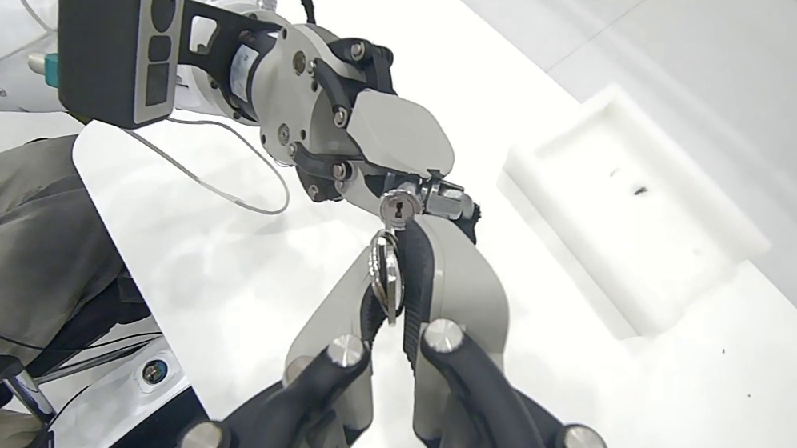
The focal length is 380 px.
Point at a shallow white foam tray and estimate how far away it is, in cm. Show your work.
Position in the image: (654, 235)
Edge pixels: (564, 130), (698, 296)
Size in pixels = √((698 − 564)² + (296 − 130)²) = 213 px
Physical size ≈ 24.1 cm
Distance from the camera = focal length × physical size ÷ size in pixels = 380 × 24.1 ÷ 213 = 43.0 cm
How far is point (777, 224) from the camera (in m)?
1.066
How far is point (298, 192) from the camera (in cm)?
49.5
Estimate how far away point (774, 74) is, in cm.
120.0
